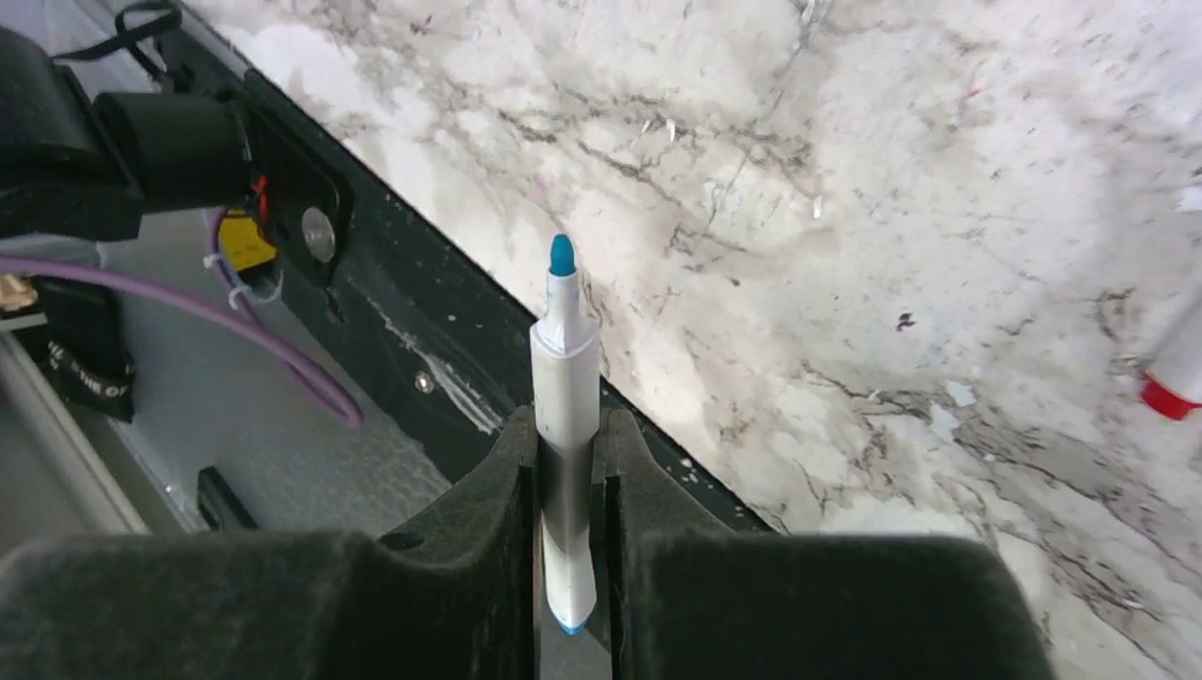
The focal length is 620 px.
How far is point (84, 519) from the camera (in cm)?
187.6
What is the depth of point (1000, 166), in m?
0.153
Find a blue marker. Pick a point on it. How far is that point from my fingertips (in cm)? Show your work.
Where the fingertips would meet: pixel (577, 420), depth ≈ 14.9 cm
Blue marker: pixel (564, 339), depth ≈ 11.2 cm
Forward = object depth − fingertip depth = 11.2 − 14.9 = -3.7 cm
Right of the fingertips ≈ -0.1 cm
Down from the fingertips ≈ -1.9 cm
Distance = √(forward² + right² + down²) = √((-3.7)² + (-0.1)² + (-1.9)²) = 4.2 cm
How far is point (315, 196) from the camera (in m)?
0.325
